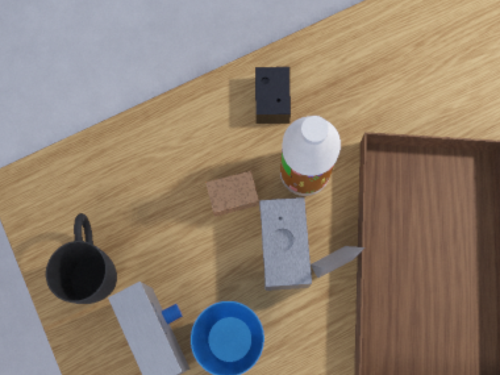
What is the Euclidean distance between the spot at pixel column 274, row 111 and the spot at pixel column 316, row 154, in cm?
15.7
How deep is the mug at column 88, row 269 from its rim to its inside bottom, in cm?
8.4
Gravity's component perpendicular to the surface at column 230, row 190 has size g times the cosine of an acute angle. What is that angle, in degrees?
0
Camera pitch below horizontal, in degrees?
77
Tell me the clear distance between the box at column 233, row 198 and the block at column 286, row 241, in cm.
0.6
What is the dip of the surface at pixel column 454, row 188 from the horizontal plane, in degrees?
0
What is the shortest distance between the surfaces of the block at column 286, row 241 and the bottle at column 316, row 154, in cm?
1.6
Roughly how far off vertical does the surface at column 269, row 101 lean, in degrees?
89
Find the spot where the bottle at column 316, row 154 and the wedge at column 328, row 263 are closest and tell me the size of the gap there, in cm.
8.1
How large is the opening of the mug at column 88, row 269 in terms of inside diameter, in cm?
6.9
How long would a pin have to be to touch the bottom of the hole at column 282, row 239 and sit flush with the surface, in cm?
0.7
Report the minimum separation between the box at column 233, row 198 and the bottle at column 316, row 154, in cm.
3.8
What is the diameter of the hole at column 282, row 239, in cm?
2.8
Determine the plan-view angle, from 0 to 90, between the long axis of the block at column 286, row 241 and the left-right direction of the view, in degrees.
86
